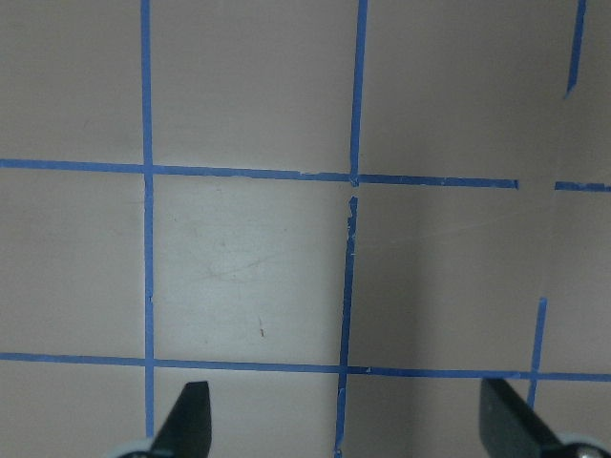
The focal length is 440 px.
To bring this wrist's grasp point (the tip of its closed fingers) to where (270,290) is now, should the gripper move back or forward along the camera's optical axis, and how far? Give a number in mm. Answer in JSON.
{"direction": "forward", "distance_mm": 375}

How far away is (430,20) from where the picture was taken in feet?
1.605

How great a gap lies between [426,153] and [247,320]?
291 millimetres

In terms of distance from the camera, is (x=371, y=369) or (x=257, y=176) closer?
(x=257, y=176)

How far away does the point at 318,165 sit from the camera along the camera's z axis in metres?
0.513

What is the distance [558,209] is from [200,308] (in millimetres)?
444

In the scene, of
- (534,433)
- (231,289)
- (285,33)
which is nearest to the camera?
(534,433)

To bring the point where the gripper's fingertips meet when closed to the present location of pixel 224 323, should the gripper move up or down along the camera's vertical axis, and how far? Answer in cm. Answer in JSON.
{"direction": "down", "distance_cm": 5.7}

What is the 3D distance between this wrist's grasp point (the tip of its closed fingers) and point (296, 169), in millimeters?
377

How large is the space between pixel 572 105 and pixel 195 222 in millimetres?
455

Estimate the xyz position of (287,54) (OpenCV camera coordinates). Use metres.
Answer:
(-0.023, -0.197, 0.494)

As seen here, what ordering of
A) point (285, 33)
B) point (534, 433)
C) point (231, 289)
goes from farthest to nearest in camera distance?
1. point (231, 289)
2. point (285, 33)
3. point (534, 433)

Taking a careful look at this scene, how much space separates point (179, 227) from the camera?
523mm

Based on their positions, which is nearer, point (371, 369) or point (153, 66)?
point (153, 66)

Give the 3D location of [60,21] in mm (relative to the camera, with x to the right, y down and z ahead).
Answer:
(-273, -231, 487)

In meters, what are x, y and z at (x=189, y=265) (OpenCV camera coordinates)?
(-0.142, 0.042, 0.530)

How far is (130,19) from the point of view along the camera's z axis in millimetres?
487

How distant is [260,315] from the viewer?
0.540 metres

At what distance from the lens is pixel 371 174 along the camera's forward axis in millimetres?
515

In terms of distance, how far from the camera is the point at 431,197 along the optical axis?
0.519m

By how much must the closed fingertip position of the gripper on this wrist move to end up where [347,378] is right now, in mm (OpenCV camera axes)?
(36, 127, 393)

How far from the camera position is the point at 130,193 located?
20.33 inches

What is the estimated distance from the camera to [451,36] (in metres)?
0.492

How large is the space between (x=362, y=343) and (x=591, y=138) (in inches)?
14.15

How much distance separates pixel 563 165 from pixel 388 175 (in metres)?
0.205

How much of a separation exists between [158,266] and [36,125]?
21.1cm

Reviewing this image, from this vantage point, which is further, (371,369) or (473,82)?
(371,369)
